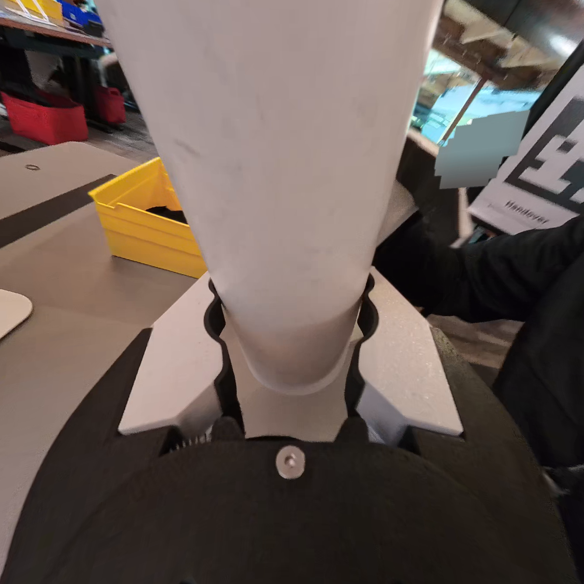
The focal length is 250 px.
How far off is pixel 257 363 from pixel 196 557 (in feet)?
0.297

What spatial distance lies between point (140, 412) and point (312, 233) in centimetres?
6.4

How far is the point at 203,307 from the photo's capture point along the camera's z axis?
0.098 m

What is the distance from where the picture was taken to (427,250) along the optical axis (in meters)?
0.318

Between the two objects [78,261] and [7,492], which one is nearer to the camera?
[7,492]

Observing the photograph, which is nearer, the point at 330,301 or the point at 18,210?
the point at 330,301

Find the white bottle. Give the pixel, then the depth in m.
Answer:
(278,164), 0.054 m

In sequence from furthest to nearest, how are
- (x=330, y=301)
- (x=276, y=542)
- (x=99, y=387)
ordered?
(x=330, y=301), (x=99, y=387), (x=276, y=542)

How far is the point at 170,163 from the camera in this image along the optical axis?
0.061 meters

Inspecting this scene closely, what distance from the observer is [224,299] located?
101mm

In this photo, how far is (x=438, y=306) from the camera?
1.307 ft

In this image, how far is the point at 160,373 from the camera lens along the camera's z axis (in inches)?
2.82

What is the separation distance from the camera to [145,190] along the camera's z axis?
0.442 meters

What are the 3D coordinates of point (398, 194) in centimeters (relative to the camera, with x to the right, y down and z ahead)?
(4.9, -4.5, 11.3)

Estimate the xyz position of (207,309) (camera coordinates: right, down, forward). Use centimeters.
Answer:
(-3.4, 0.7, 9.7)

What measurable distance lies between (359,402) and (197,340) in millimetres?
55

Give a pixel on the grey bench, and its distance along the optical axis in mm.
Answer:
[63, 268], 340 mm

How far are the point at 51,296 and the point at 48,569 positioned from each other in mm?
373

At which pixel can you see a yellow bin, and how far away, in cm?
(142, 227), 34.9 cm

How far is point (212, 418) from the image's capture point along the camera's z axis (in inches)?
2.76
